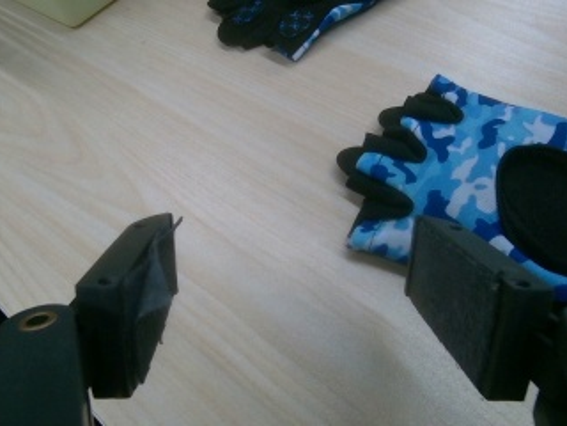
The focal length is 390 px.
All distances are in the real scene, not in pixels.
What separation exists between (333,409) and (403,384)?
0.022m

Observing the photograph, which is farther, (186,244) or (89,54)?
(89,54)

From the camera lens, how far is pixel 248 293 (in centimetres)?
13.6

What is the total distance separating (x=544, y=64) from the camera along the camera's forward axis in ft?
0.604

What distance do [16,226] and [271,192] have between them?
0.109 metres

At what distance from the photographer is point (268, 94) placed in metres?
0.185

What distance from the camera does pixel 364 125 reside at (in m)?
0.172

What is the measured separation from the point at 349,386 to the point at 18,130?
19.1cm

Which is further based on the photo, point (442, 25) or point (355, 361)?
point (442, 25)

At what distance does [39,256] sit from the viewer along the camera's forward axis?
0.484ft

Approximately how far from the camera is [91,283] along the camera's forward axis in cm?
6.3

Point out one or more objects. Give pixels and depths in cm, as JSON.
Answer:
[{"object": "blue camouflage glove", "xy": [502, 167], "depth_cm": 14.0}]

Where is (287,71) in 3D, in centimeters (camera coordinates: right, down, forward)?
(0.2, -7.0, 19.2)

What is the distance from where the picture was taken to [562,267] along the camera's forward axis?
0.124 metres

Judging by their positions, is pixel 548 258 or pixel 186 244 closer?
pixel 548 258

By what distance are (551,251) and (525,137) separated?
45 mm

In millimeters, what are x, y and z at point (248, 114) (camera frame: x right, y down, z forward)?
(-16, -46, 179)

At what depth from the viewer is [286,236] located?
0.481 feet
